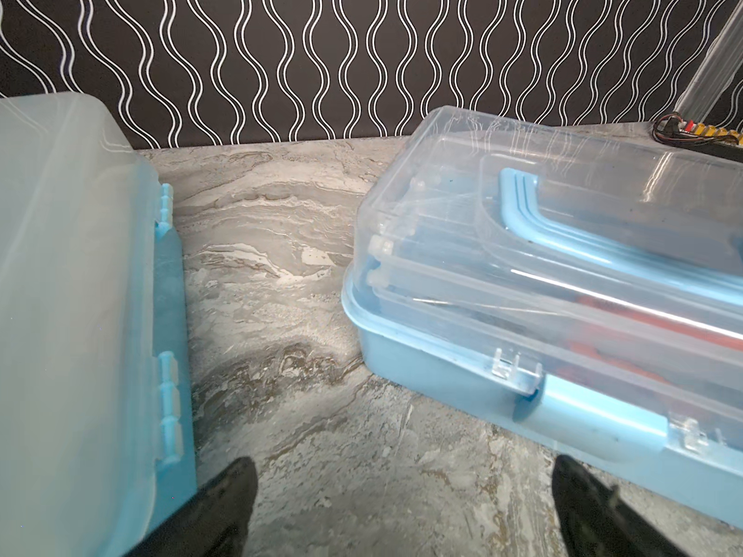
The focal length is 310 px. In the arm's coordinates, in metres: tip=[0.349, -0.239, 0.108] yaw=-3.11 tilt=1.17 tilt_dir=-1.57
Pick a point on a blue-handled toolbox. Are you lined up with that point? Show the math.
Blue-handled toolbox: at (574, 288)
Going straight down, the gripper lands at: (391, 488)
Offset right in the image ≈ 0.079 m
Offset up in the image ≈ 0.063 m
Image right, in the arm's axes = (cos(yaw), sin(yaw)) = (cos(-3.11), sin(-3.11)) = (-1.000, -0.032)
Image up, in the arm's axes = (-sin(yaw), cos(yaw)) = (0.032, -1.000)
Move = offset right × image right + offset up × image up = 0.079 × (-1.000, -0.032) + 0.063 × (0.032, -1.000) = (-0.077, -0.066) m
Goal = tip + move = (0.349, -0.239) + (-0.077, -0.066) = (0.272, -0.305) m
Distance to move = √((-0.077)² + (-0.066)²) = 0.101 m
Lined up (within 0.02 m)? 0.101 ≥ 0.02, so no
